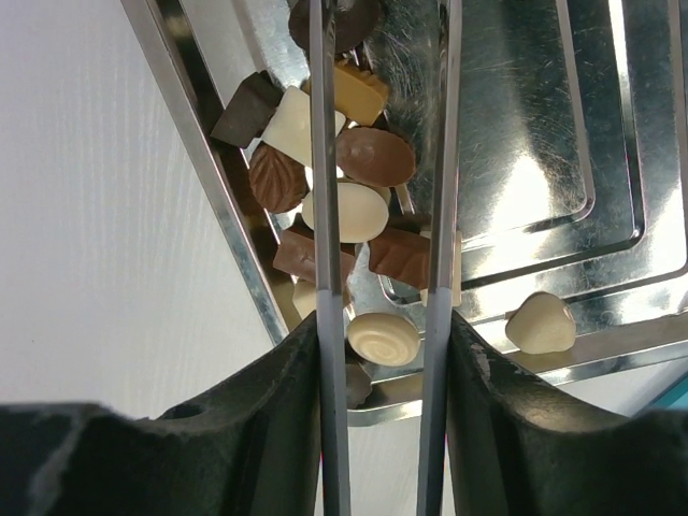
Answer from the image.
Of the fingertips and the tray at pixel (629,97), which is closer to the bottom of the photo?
The fingertips are closer to the bottom edge than the tray at pixel (629,97).

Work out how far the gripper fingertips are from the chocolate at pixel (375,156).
About 3.2in.

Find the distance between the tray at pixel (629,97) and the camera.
The depth is 8.0in.

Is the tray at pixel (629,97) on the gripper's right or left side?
Going by the photo, right.

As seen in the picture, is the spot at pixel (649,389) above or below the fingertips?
In the picture, the spot at pixel (649,389) is below the fingertips.

